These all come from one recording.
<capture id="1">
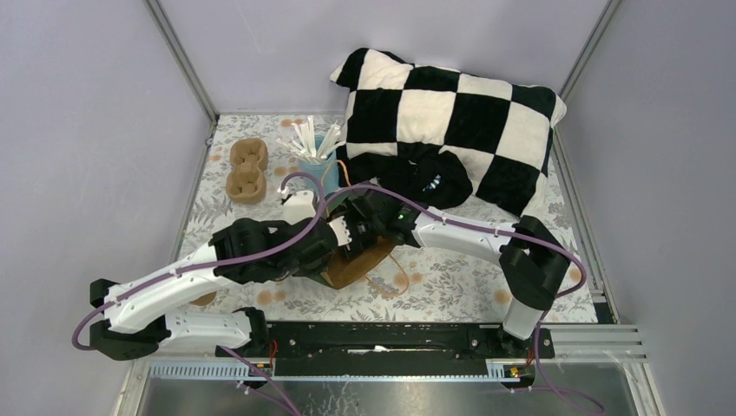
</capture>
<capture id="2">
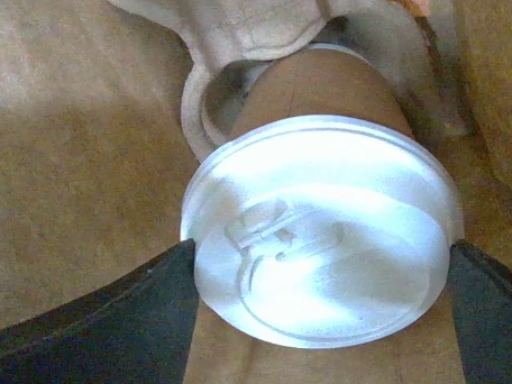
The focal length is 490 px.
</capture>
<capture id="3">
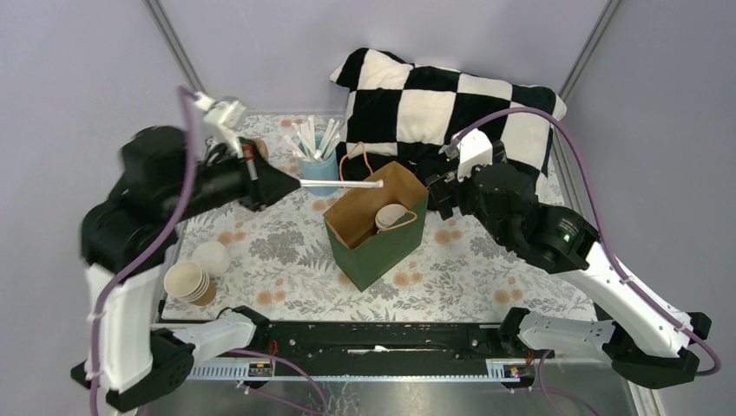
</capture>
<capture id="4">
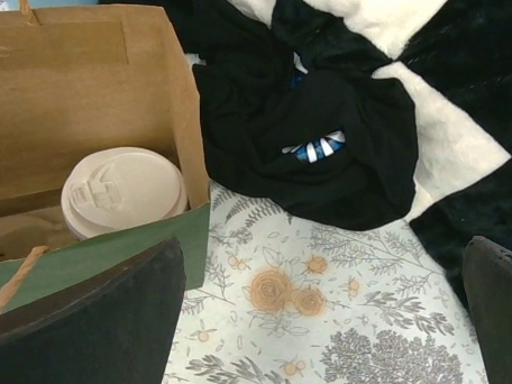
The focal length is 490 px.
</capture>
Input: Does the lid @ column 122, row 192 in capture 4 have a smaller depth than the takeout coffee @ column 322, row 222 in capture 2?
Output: Nope.
